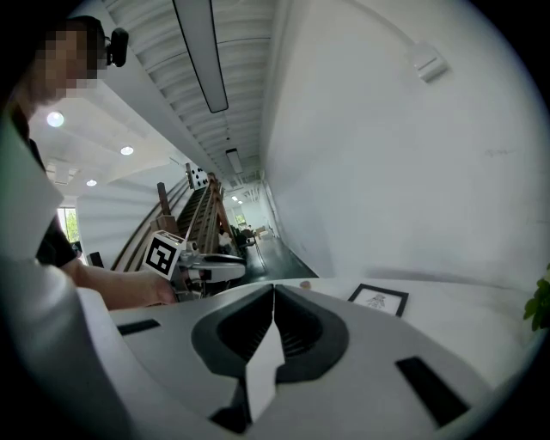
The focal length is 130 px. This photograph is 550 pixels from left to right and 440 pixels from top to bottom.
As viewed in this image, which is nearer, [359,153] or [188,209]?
[359,153]

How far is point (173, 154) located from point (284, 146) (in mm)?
5663

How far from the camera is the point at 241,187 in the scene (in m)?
4.322

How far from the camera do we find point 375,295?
30.0cm

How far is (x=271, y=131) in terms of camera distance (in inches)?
64.72

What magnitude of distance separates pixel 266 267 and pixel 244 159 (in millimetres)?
2856

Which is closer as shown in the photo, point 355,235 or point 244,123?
point 355,235

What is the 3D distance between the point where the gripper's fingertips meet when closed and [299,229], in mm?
1795

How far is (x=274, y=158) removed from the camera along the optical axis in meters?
1.953

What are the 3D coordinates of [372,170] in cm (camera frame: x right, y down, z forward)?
(40.9, -21.4, 46.1)

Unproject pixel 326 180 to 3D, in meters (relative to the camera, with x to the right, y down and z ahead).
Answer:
(0.340, -0.281, 0.843)

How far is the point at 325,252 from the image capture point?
3.969ft

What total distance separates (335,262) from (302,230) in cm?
75.2

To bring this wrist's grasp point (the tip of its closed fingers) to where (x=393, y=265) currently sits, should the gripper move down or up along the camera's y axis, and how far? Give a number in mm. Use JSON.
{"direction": "down", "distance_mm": 152}

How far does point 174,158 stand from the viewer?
14.626ft

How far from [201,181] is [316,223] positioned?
6.469 metres

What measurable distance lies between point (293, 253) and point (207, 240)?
1.849 metres

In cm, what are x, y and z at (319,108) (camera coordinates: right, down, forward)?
(25.1, -66.4, 60.7)

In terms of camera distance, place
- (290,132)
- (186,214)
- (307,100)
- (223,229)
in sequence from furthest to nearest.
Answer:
(186,214), (223,229), (290,132), (307,100)

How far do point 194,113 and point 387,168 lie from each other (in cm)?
218.5

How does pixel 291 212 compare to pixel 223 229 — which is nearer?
pixel 291 212

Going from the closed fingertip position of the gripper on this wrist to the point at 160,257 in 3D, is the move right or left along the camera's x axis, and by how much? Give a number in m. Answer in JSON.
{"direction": "left", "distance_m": 0.207}

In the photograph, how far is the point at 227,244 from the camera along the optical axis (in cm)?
246.4

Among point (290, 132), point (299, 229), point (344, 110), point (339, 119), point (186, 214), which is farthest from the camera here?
point (186, 214)

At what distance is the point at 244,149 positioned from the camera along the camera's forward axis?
9.230ft

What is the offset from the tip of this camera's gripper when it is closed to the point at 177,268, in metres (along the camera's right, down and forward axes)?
(-0.180, 0.037, 0.094)

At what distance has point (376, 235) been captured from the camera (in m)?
0.539
